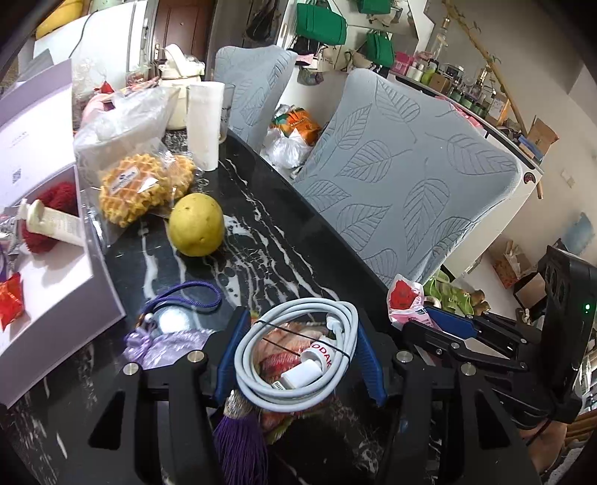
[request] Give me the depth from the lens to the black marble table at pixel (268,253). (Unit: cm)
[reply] Approximately 23.0 cm.
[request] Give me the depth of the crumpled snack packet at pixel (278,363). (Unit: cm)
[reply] Approximately 11.7 cm.
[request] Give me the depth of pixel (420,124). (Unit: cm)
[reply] Approximately 37.3 cm.
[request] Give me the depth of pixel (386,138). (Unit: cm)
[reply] Approximately 41.6 cm.
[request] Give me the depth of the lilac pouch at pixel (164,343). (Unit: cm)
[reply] Approximately 11.9 cm.
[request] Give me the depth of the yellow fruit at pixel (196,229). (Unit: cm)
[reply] Approximately 17.4 cm.
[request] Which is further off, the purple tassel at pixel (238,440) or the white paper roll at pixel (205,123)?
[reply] Farther: the white paper roll
